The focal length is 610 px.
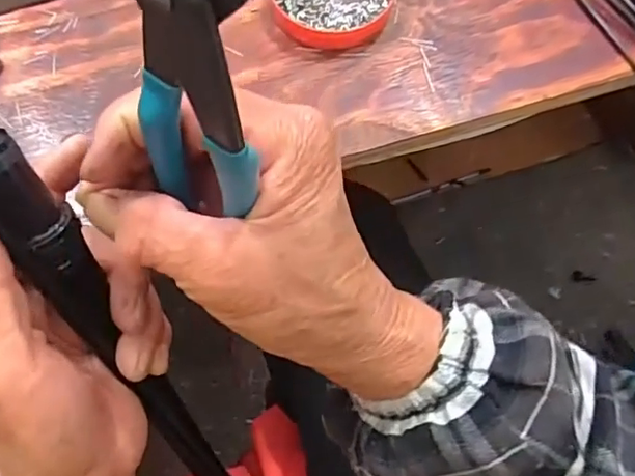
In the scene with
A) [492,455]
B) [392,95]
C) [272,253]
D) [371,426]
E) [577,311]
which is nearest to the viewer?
[272,253]

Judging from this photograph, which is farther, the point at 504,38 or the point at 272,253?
the point at 504,38

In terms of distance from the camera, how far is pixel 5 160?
0.187 meters

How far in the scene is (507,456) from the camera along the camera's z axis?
0.211m

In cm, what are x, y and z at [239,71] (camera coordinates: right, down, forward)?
(-4.9, -10.4, 37.3)

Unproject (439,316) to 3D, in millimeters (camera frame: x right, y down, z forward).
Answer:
(46, 30, 234)

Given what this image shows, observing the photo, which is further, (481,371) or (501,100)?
(501,100)

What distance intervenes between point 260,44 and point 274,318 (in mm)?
241

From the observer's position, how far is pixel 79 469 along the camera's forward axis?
214mm

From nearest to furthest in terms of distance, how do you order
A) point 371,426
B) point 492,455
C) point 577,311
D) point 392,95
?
1. point 492,455
2. point 371,426
3. point 392,95
4. point 577,311

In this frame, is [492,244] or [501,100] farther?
[492,244]

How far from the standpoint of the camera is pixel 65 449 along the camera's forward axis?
0.209 m

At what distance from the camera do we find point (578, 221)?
121.5cm

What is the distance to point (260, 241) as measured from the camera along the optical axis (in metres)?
0.187

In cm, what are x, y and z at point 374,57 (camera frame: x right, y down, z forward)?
(3.5, -11.3, 38.0)

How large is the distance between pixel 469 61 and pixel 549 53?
0.163 feet

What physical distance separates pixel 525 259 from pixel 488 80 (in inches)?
33.97

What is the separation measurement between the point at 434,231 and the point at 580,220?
28.8cm

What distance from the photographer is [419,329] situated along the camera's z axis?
0.224 meters

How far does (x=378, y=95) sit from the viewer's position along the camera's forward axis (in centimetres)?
37.0

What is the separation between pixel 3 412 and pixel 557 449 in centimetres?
18.3

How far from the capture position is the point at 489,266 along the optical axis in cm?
117.2

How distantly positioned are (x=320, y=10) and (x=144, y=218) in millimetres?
244
